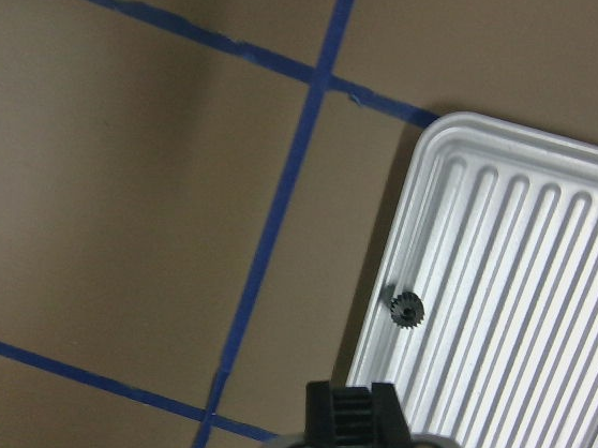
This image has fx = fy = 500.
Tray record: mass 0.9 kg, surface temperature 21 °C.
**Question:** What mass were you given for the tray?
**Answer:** The mass given for the tray is 0.9 kg.

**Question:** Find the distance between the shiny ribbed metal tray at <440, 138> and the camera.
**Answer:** roughly 29.5 cm

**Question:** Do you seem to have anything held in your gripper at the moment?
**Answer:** No, I don't see anything held in my gripper.

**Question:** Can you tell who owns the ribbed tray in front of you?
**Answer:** No, I can't tell who owns the tray from this photo.

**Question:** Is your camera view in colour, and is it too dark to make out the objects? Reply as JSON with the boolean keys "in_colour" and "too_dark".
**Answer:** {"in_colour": true, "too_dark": false}

